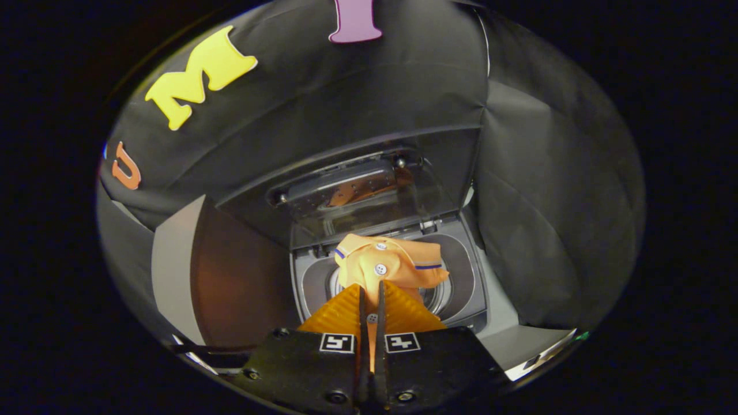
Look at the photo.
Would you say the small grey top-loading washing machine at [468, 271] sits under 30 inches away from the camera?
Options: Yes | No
Yes
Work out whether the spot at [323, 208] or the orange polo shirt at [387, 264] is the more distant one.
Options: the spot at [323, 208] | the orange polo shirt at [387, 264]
the spot at [323, 208]
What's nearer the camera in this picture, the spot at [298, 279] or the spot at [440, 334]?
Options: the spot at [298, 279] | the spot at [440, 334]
the spot at [440, 334]
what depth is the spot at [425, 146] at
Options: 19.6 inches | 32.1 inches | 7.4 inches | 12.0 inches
7.4 inches
